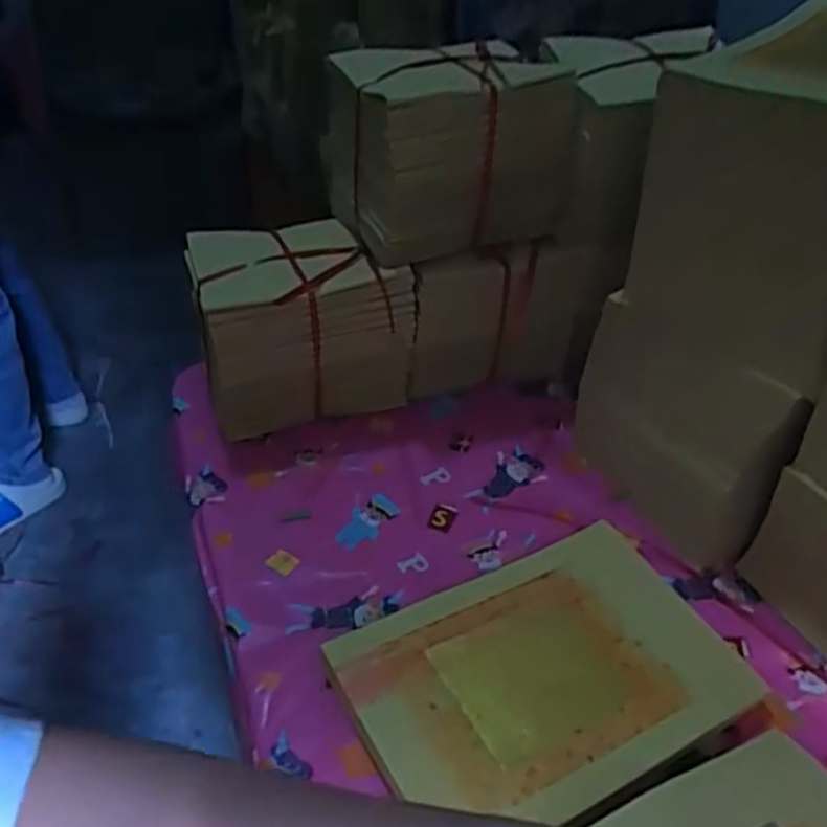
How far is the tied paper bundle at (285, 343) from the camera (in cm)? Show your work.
Endpoints: (201, 326), (414, 326)
True size: about 18.0 cm
Apparent size = 414 - 201 = 213 px
Focal length: about 810 px
Distance from the camera = focal length * true size / apparent size = 810 * 18.0 / 213 = 68.5 cm
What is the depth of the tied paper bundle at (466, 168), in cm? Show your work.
Endpoints: (327, 154), (571, 154)
True size: about 19.3 cm
Apparent size = 571 - 327 = 244 px
Distance from the camera = focal length * true size / apparent size = 810 * 19.3 / 244 = 64.1 cm
